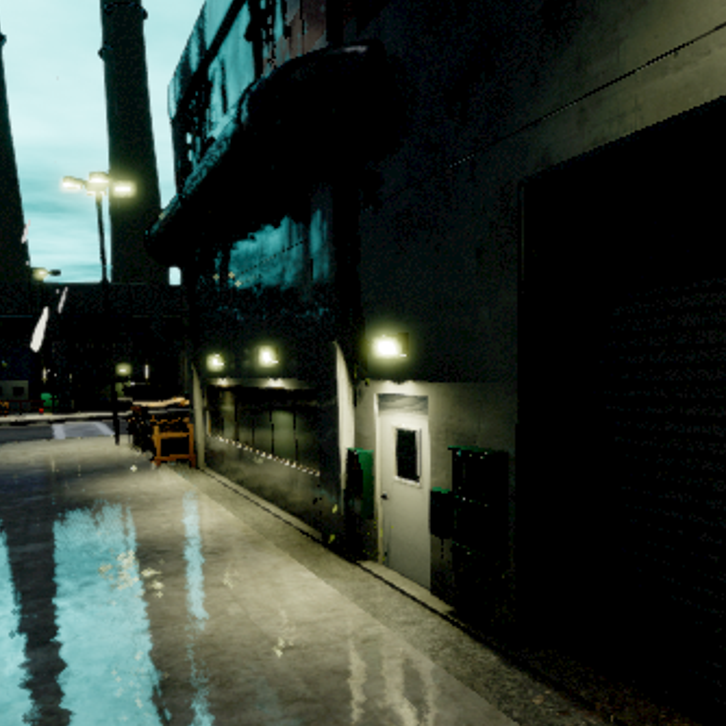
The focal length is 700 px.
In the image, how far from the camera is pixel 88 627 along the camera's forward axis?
24.0ft

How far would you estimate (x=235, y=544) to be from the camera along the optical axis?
35.7 ft

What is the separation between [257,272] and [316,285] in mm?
3916

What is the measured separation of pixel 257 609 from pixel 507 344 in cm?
412

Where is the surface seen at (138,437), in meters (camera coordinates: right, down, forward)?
(-8.04, 2.77, 24.16)

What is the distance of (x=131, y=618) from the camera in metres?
7.58

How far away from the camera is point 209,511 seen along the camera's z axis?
531 inches

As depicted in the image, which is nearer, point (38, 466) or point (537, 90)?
point (537, 90)

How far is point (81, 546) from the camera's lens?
10937 millimetres

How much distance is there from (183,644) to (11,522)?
7.88 metres

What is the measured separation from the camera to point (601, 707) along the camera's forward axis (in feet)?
18.2

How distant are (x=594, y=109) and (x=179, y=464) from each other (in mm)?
18314

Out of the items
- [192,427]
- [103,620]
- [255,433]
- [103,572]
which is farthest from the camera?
[192,427]

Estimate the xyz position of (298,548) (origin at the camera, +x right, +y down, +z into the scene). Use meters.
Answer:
(-1.08, 3.10, 11.06)

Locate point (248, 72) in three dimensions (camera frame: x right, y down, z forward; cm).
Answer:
(-233, -561, 1473)

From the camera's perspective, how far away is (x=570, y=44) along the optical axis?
6332mm

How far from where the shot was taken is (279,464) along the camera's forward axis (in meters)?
13.9

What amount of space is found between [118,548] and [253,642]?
4.83m

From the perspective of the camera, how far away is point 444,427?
815 cm

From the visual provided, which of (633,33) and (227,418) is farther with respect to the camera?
(227,418)

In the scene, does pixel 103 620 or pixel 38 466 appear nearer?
pixel 103 620

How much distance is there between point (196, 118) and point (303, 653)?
16027 millimetres

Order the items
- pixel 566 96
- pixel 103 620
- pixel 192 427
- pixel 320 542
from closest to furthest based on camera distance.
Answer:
pixel 566 96 < pixel 103 620 < pixel 320 542 < pixel 192 427
